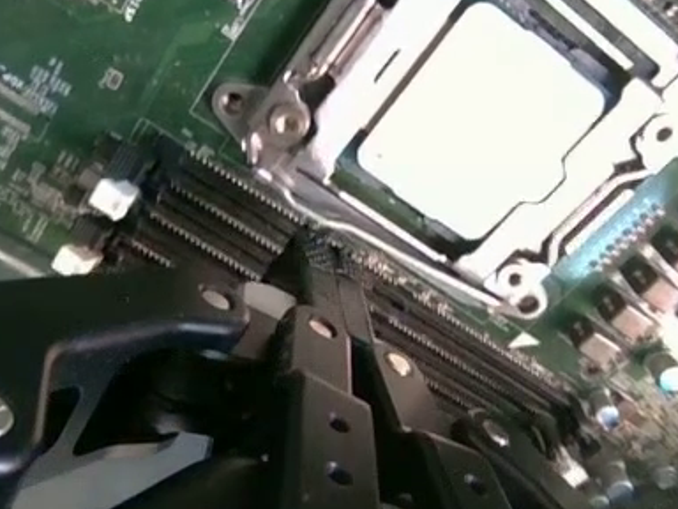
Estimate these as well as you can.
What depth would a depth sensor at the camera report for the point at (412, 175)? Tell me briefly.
Roughly 165 mm.
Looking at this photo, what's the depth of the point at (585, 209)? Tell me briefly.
Somewhere near 175 mm.
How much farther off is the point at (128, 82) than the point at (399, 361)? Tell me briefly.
By about 33 mm.
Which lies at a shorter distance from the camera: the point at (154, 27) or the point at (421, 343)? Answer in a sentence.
That's the point at (154, 27).
